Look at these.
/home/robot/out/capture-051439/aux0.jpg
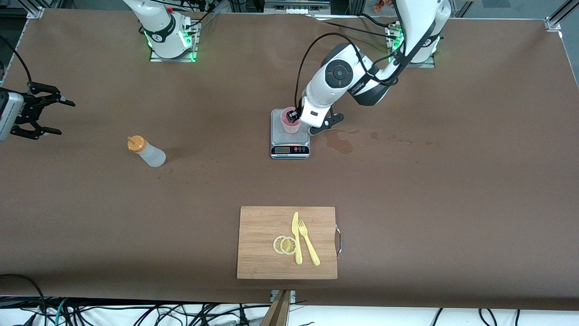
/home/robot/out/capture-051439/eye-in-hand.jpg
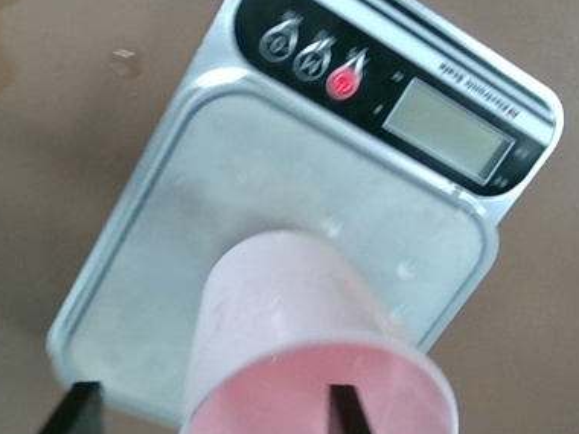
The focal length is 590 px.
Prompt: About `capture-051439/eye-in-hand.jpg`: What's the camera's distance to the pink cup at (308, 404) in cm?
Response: 20.6 cm

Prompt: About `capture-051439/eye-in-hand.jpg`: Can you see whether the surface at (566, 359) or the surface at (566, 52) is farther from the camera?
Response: the surface at (566, 359)

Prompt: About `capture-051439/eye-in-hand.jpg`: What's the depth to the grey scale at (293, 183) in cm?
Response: 22.6 cm

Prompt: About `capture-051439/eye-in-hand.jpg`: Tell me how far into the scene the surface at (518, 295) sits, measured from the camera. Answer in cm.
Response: 30.8 cm

